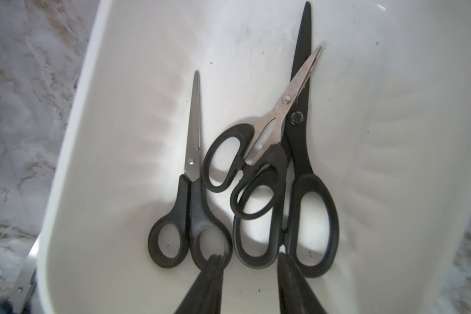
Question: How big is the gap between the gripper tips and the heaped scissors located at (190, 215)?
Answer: 6.5 centimeters

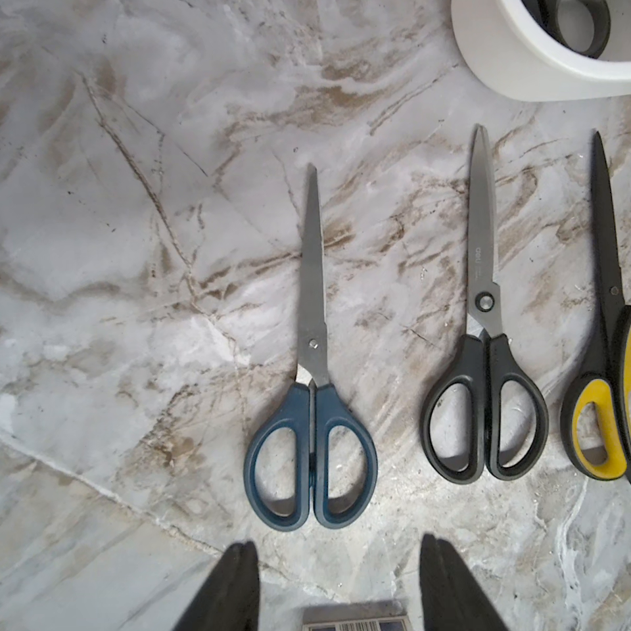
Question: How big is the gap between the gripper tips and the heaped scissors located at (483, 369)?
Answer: 15.2 centimeters

